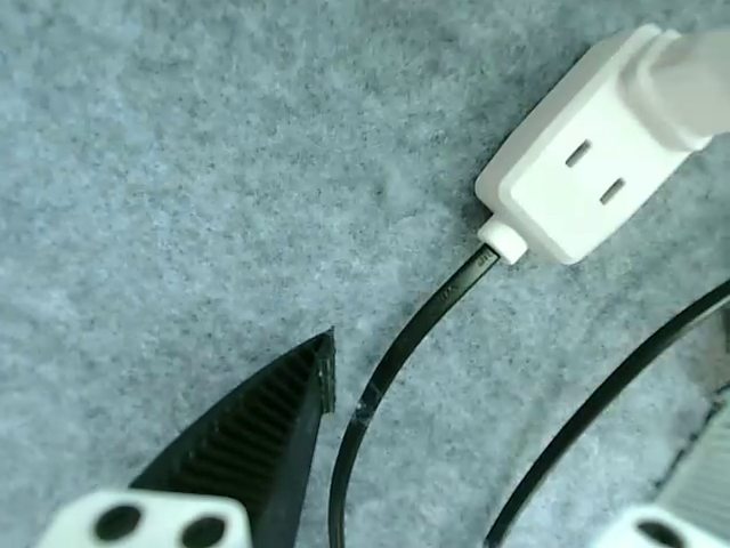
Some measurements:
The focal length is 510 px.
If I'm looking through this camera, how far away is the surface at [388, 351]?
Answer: About 12.8 cm
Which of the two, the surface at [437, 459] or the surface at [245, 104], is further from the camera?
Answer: The surface at [437, 459]
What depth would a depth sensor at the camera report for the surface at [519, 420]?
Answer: About 14.6 cm
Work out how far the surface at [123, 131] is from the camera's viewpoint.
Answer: About 11.6 cm
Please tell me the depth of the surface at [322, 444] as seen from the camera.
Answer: About 13.9 cm
